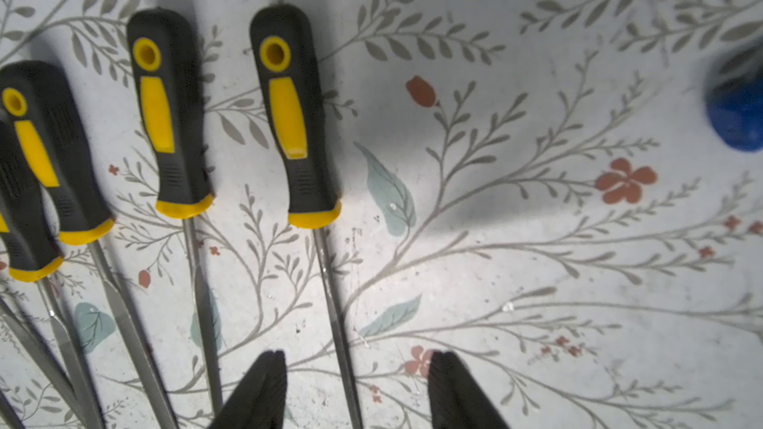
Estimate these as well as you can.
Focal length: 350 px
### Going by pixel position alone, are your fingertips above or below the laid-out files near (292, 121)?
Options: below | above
below

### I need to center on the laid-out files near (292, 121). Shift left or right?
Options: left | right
left

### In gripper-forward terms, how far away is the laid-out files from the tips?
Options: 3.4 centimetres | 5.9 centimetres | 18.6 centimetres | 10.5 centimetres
3.4 centimetres

